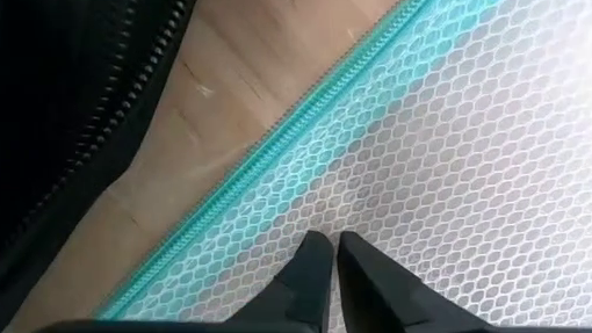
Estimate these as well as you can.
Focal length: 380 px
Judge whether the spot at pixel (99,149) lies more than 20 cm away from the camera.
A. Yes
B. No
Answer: B
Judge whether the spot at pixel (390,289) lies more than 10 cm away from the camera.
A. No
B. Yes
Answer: A
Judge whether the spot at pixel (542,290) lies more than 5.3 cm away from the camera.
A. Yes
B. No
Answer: A
